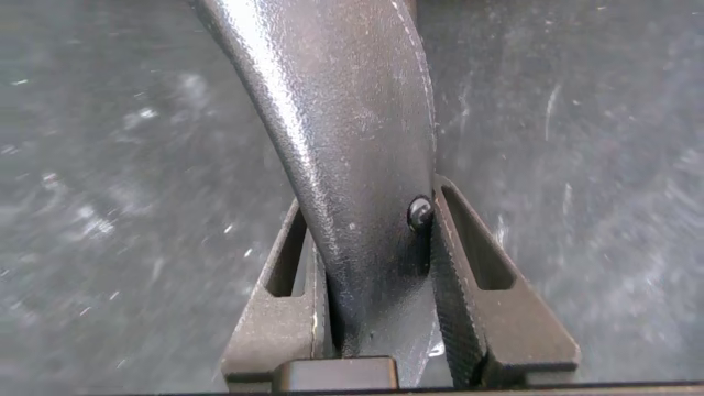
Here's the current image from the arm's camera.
> Estimate the distance between the camera and the spot at pixel column 42, row 85. (Unit: inches) Format: JSON
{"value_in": 5.2}
> Please report the distance between the lens and the spot at pixel column 78, row 21. (Unit: inches) Format: JSON
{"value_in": 5.0}
> Tell which is farther away: the spot at pixel column 568, row 154 or the spot at pixel column 678, row 318. Format: JSON
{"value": "spot at pixel column 678, row 318"}
> What's the z-distance of the spot at pixel column 626, row 100 from the camera? (Unit: inches) Format: JSON
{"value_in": 6.6}
> Let me know the depth of the spot at pixel column 655, row 125. (Unit: inches) Format: JSON
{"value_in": 6.8}
> Quick one: depth of the spot at pixel column 625, row 54? (Unit: inches) Format: JSON
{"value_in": 6.3}
> how far is the spot at pixel column 78, row 21 from the spot at pixel column 655, row 125 in real life
(Unit: inches) Format: JSON
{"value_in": 10.0}
